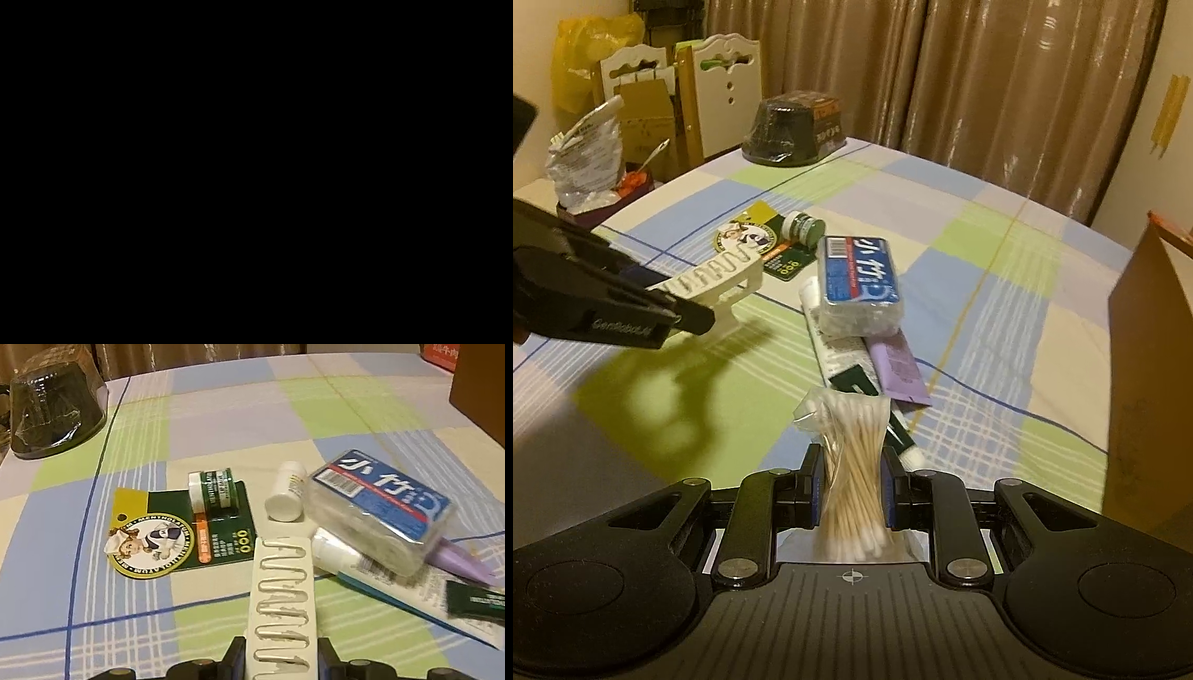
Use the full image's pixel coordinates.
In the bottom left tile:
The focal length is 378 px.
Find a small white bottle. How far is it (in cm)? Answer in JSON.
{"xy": [287, 492], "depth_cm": 26.1}
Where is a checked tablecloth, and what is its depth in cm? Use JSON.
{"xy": [38, 586], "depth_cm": 22.9}
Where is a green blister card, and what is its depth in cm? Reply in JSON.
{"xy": [185, 535], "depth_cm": 26.5}
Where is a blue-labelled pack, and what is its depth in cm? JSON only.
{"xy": [379, 509], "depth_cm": 20.1}
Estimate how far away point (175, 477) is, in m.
0.31
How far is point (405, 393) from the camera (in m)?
0.46
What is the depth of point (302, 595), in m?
0.16
